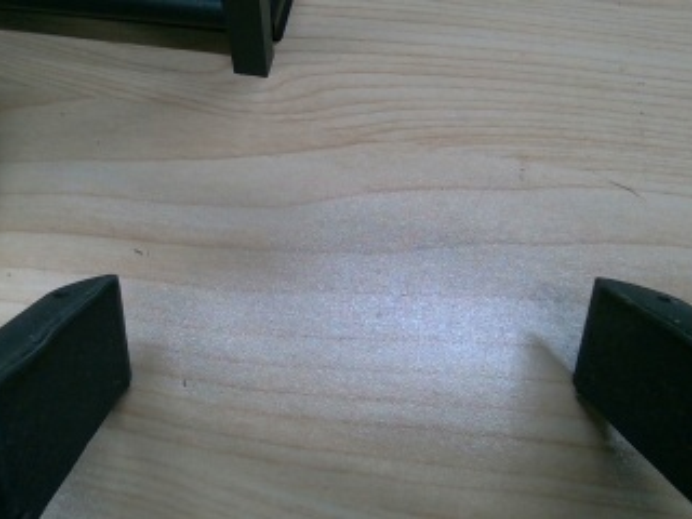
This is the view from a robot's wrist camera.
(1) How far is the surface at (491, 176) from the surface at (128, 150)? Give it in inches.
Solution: 5 inches.
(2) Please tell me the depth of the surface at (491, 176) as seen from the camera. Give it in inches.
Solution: 6 inches.
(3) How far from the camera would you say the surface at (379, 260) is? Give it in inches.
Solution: 6 inches.
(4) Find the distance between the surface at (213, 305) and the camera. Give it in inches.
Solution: 5 inches.
